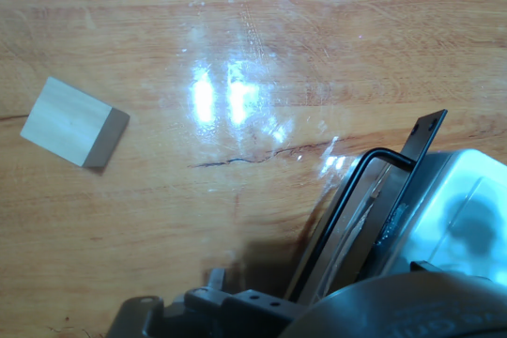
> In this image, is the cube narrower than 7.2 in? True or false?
true
